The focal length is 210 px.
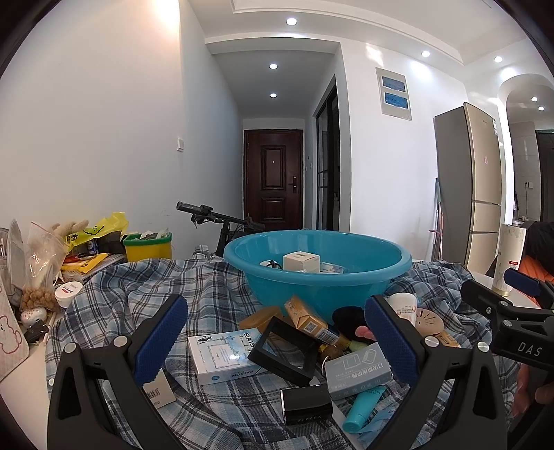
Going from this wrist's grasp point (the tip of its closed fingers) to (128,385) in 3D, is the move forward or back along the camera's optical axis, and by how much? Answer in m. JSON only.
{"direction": "back", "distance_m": 0.091}

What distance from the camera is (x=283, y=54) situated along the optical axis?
165.6cm

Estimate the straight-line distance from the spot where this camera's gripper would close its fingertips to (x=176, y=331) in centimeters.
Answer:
6.6

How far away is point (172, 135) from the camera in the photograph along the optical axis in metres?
1.142

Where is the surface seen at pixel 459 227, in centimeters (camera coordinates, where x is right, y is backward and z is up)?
(152.5, -129.0, 5.2)

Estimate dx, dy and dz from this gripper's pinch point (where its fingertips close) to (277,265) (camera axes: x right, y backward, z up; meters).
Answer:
(0.003, -0.353, -0.036)

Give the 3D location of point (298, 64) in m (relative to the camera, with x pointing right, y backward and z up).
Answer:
(0.250, -1.848, 1.931)

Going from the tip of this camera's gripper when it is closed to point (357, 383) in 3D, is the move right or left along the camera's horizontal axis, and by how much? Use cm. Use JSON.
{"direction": "right", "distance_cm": 7.7}

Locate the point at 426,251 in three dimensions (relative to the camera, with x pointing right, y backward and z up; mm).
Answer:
(1446, -1679, -164)

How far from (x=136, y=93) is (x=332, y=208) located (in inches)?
94.97

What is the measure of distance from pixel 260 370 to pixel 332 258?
0.364 meters

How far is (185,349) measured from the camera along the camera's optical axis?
0.701 feet

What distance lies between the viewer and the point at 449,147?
1279 mm

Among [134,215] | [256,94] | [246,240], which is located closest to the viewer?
[246,240]

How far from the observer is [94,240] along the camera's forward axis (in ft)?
1.397

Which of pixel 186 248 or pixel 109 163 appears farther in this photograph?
pixel 186 248

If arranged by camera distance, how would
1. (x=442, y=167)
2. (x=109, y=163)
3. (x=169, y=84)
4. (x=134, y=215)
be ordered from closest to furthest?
(x=109, y=163), (x=134, y=215), (x=169, y=84), (x=442, y=167)

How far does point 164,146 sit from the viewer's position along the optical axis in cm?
106.5

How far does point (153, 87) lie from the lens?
2.597 feet

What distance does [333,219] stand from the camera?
261.6 cm

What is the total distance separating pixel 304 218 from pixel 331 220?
1425 mm

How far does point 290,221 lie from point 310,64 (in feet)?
9.875

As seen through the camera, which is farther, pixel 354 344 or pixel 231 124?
pixel 231 124

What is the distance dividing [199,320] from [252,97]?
3491 mm

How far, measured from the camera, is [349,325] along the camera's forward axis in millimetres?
226

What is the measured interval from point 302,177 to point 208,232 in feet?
8.754

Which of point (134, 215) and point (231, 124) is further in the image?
point (231, 124)
